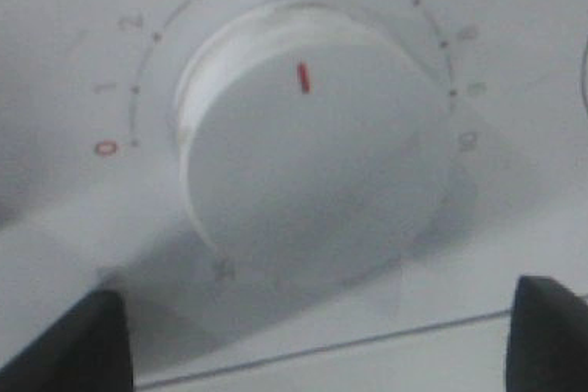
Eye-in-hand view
<question>the round button at column 313, row 126 relative to the jaws, all three axes please
(Unit: centimeters) Roughly is fine. Don't use digits.</question>
<answer>Zero centimetres right, then four centimetres up, then one centimetre back.</answer>
